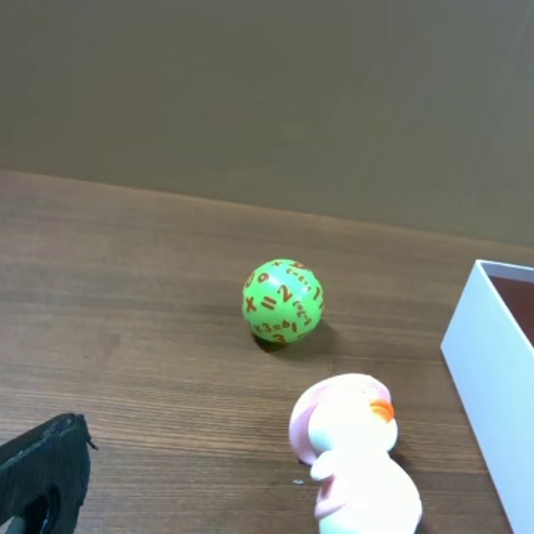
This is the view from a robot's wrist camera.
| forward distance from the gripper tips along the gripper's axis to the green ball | 0.24 meters. |
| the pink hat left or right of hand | Right. |
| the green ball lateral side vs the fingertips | Left. |
